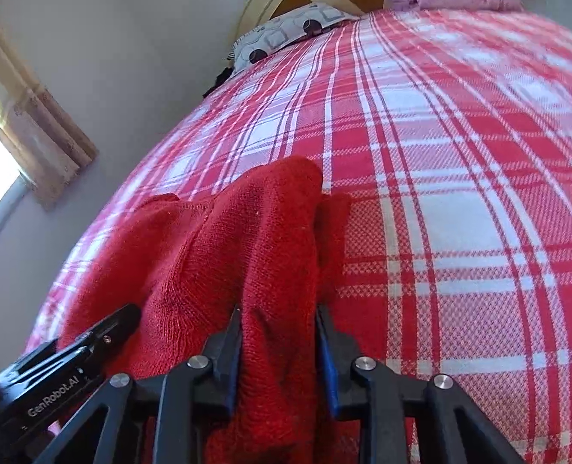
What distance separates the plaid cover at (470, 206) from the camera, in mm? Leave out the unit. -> 123
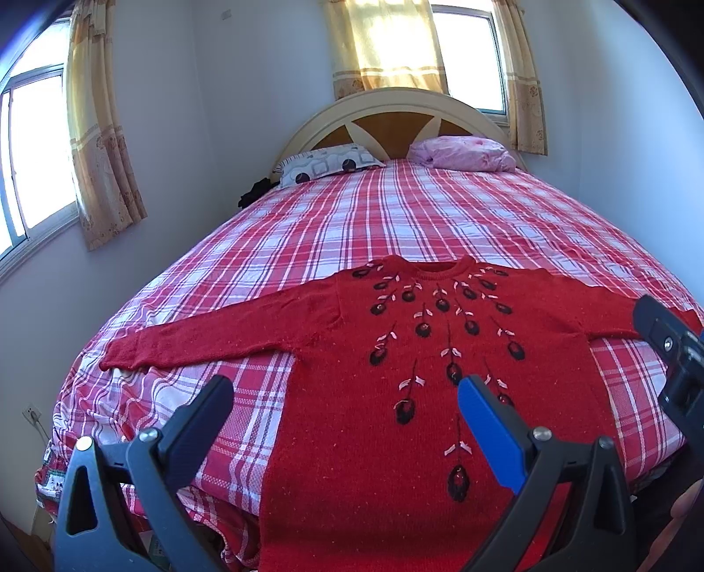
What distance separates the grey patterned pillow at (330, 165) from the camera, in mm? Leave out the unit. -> 1351
